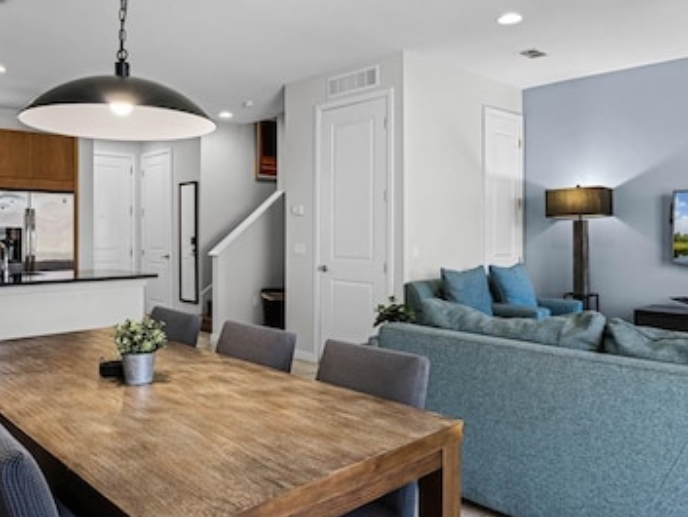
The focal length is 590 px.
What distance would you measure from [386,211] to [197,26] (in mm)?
2053

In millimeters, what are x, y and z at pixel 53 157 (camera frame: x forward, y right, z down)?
(6327, -3192, -1117)

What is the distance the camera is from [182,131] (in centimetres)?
247

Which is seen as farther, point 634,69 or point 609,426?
point 634,69

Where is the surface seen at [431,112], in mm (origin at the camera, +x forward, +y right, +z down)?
(5065, 747, -1266)

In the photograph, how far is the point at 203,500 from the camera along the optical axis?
1162 mm

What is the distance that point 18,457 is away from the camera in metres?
1.06

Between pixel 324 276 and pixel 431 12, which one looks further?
pixel 324 276

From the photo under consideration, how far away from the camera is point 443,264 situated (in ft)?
17.3

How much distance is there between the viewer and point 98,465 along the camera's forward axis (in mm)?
1316

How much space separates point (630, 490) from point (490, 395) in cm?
60

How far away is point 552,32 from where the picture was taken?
4367 millimetres

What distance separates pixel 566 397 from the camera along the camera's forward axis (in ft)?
7.65

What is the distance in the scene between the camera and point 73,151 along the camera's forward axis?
6464mm

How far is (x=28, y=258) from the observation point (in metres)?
5.68

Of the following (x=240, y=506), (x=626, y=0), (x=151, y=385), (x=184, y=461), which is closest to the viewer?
(x=240, y=506)

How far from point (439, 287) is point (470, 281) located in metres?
0.25

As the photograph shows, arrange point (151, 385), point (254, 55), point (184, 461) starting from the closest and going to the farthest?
point (184, 461)
point (151, 385)
point (254, 55)

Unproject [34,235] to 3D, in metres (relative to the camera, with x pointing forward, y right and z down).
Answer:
(6.09, -3.26, -0.25)

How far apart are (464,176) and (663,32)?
1.90m

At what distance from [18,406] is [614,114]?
5578 millimetres

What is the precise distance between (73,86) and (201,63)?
10.6ft
